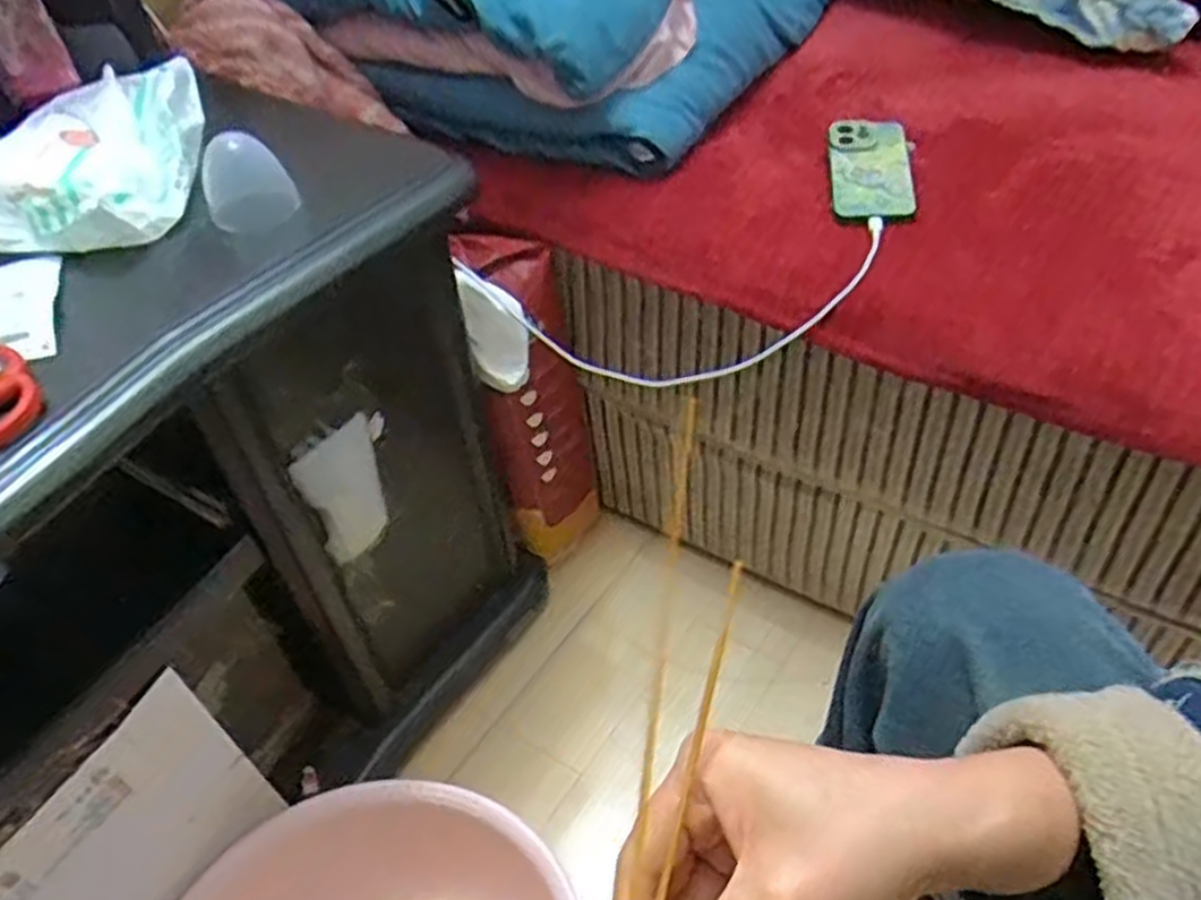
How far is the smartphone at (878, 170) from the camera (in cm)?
81.5
